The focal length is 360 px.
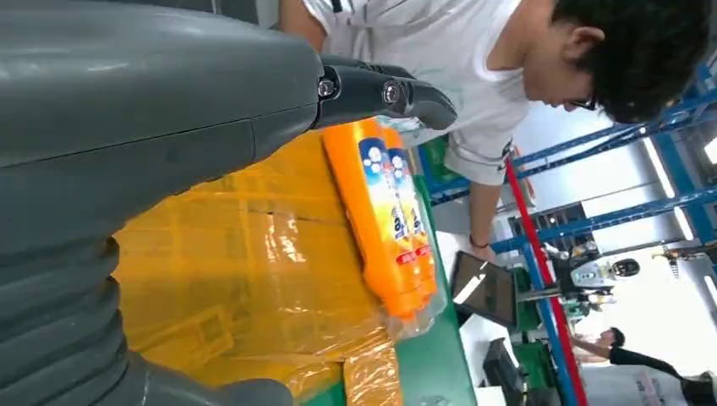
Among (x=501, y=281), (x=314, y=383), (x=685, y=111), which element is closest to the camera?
(x=314, y=383)

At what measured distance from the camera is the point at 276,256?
1.209 feet

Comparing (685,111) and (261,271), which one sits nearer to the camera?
(261,271)

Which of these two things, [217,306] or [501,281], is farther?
[501,281]

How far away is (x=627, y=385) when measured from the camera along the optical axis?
79.82 inches

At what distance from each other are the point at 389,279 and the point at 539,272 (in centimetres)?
178.8

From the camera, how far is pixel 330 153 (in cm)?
48.5

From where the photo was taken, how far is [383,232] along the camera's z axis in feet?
1.503

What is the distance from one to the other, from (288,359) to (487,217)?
84.2 centimetres

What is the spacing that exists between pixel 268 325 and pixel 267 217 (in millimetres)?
106

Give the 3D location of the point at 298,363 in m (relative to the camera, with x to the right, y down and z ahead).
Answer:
(-0.064, 0.156, 0.356)

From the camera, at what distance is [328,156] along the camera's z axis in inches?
19.32

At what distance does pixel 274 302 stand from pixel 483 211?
0.822 metres

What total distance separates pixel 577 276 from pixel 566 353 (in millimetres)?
1441

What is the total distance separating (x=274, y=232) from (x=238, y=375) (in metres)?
0.137

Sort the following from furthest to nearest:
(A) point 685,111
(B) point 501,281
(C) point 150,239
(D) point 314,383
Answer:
(A) point 685,111 → (B) point 501,281 → (D) point 314,383 → (C) point 150,239

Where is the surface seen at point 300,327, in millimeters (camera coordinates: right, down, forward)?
(-65, 125, 369)

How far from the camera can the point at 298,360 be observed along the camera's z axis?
35.6 cm

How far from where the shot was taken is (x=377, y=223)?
0.458 m

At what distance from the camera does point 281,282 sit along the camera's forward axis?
0.365 meters

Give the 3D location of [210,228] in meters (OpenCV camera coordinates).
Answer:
(-0.134, 0.020, 0.314)

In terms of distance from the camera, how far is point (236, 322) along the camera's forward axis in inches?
12.12
